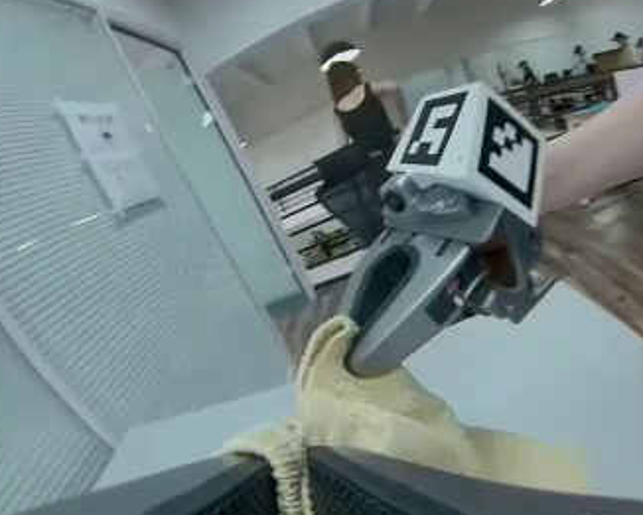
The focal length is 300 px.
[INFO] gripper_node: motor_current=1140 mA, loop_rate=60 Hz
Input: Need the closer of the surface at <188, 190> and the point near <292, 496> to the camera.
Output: The point near <292, 496>.
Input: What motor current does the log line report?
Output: 1140 mA
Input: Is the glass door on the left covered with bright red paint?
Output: No, the glass on the left is pale and frosted with fine stripes.
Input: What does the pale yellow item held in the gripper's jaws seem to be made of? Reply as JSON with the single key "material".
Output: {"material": "fabric"}
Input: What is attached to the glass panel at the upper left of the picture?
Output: White sheets of paper with some printing on them are attached to the glass there.
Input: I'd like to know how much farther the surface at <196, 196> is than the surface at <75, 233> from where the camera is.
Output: 30.6 in.
